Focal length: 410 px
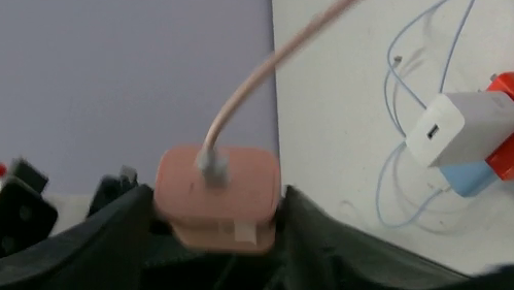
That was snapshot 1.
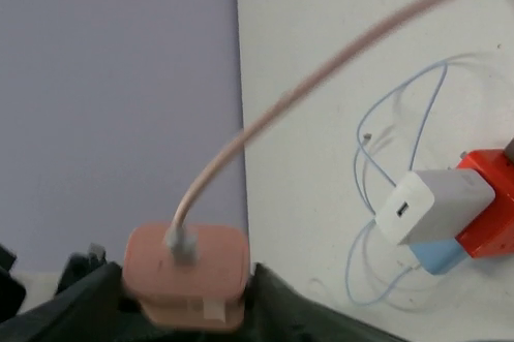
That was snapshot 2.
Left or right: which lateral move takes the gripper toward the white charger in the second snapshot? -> right
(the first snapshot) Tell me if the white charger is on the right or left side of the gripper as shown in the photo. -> right
